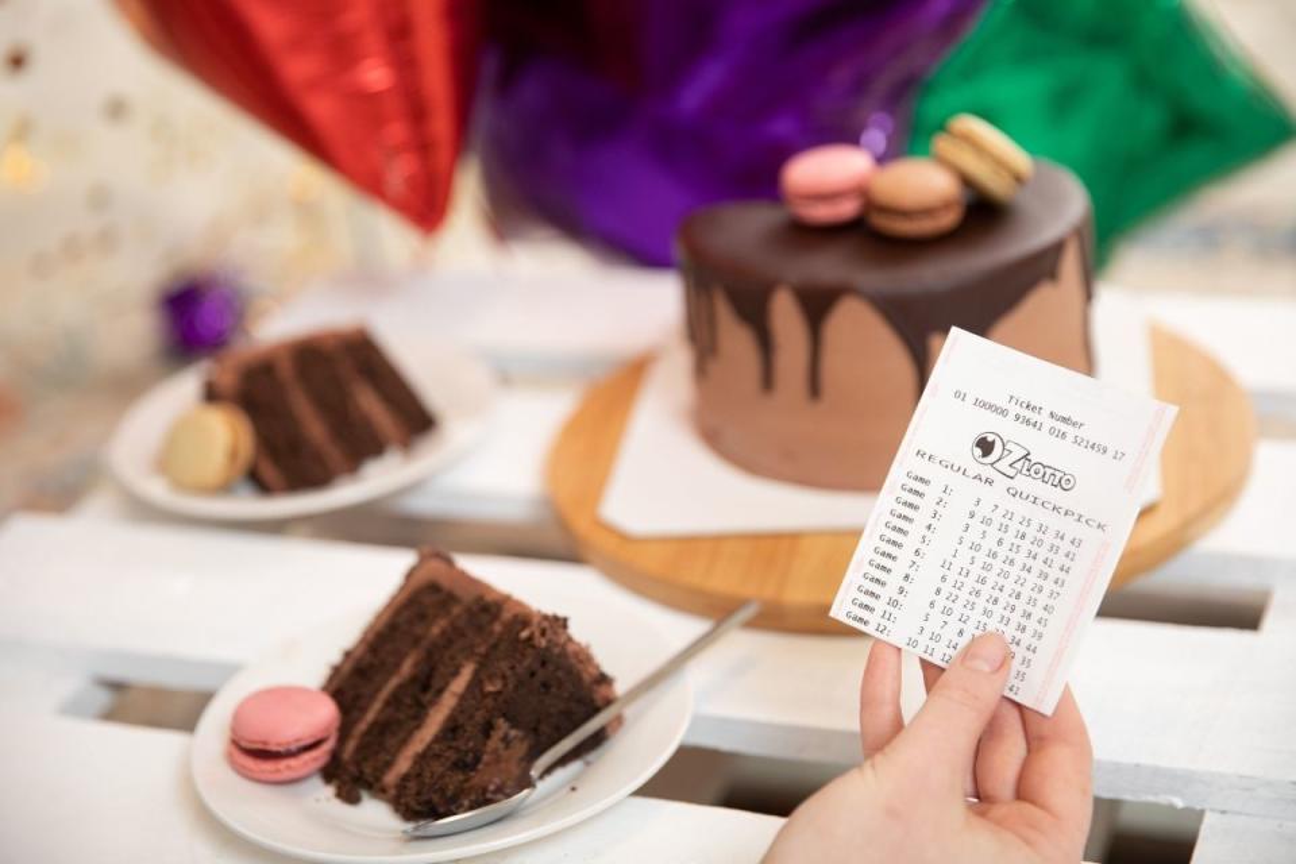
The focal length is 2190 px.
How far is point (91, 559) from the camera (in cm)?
95.3
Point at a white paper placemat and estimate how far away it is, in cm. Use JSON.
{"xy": [764, 505], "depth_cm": 91.2}
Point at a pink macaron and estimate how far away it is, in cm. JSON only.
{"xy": [282, 733], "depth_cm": 77.2}
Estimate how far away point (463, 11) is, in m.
1.088
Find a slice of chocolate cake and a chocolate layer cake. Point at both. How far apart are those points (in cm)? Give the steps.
Slice of chocolate cake: pixel (456, 695), depth ≈ 78.7 cm
Chocolate layer cake: pixel (867, 323), depth ≈ 87.0 cm
Difference in the image plane ≈ 20.8 cm
Depth difference = 87.0 − 78.7 = 8.3 cm
Straight-line distance = √(difference in the image plane² + depth difference²) = √(20.8² + 8.3²) = 22.4 cm
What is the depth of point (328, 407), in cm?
99.8
